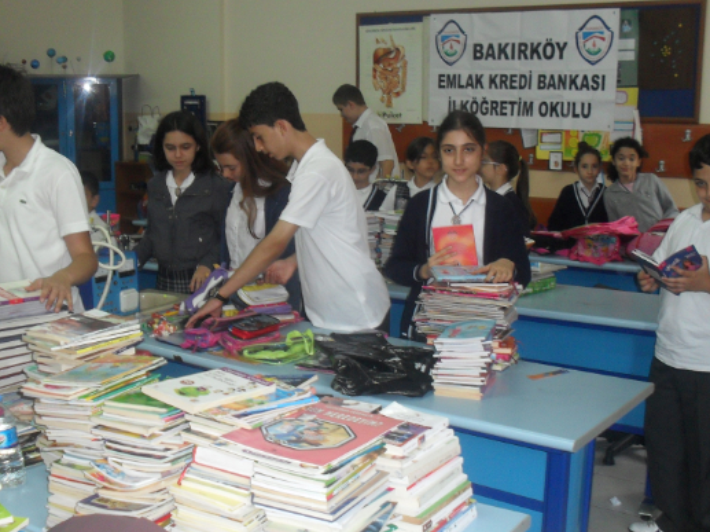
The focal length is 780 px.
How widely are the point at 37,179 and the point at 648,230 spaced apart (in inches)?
161

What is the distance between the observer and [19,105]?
2348mm

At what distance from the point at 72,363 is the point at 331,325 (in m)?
1.21

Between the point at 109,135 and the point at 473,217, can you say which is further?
the point at 109,135

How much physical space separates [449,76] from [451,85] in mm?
87

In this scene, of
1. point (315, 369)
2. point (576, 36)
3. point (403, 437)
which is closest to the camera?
point (403, 437)

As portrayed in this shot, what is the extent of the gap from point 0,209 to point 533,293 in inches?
97.2

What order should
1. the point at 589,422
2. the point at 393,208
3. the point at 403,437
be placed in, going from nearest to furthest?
the point at 403,437 → the point at 589,422 → the point at 393,208

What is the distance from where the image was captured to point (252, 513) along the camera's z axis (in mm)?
1400

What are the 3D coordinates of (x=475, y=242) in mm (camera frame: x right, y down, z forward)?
(437, -84, 2822)

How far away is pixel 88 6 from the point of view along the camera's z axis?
8945 mm

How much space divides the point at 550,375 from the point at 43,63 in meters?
8.03

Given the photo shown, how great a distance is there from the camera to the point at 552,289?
3948 millimetres

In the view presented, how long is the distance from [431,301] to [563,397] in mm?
588

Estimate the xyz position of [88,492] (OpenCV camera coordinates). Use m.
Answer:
(-0.56, 0.47, 1.61)

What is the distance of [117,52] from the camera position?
9135 mm

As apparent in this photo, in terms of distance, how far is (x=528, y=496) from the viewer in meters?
2.24

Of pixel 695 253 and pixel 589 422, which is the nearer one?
pixel 589 422

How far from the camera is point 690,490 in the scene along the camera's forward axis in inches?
116

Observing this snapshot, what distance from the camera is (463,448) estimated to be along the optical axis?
2381 mm

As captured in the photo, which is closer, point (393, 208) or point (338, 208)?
point (338, 208)

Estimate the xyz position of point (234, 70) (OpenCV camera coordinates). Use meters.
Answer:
(-1.32, -2.13, 8.45)

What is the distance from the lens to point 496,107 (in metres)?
6.86
